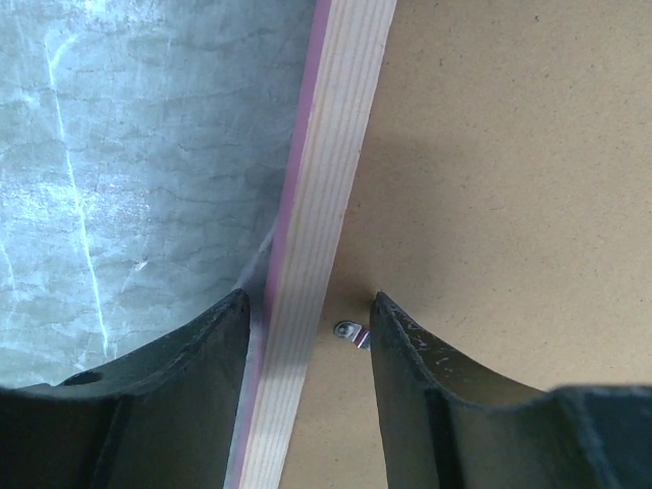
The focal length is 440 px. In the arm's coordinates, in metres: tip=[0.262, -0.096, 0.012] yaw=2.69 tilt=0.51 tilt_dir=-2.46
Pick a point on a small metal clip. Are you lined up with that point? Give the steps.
Small metal clip: pixel (350, 331)
Where the gripper would land: (308, 298)
Error right in the image ~ 0.015 m
Error up in the image ~ -0.016 m
Image right, in the arm's axes = (cos(yaw), sin(yaw)) = (cos(2.69), sin(2.69)) = (-0.900, 0.436)
Image up, in the arm's axes = (-sin(yaw), cos(yaw)) = (-0.436, -0.900)
Move = error right * image right + error up * image up = 0.015 * (-0.900, 0.436) + (-0.016) * (-0.436, -0.900) = (-0.007, 0.021) m
Target = tip + move = (0.262, -0.096) + (-0.007, 0.021) = (0.255, -0.075) m
Length of the move = sqrt((-0.007)**2 + 0.021**2) = 0.022 m
Lined up (within 0.02 m)? 0.022 >= 0.02, so no
